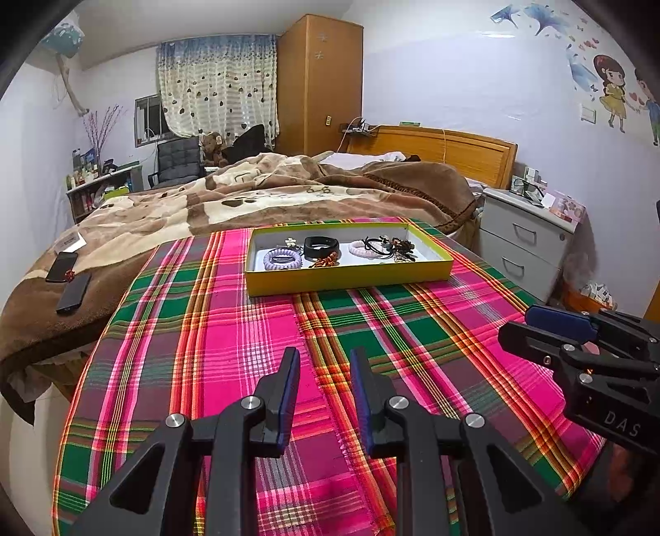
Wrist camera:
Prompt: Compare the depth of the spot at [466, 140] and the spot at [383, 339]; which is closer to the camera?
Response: The spot at [383, 339], it seems.

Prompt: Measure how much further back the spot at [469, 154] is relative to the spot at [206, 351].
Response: By about 901mm.

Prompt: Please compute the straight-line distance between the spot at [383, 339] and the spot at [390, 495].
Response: 150mm or so.

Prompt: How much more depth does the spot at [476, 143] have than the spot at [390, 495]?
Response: The spot at [476, 143] is farther by 942mm.

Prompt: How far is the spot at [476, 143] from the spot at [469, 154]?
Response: About 84mm.

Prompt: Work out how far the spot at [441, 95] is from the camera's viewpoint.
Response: Roughly 1171mm.

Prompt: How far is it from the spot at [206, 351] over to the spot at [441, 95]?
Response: roughly 1847mm

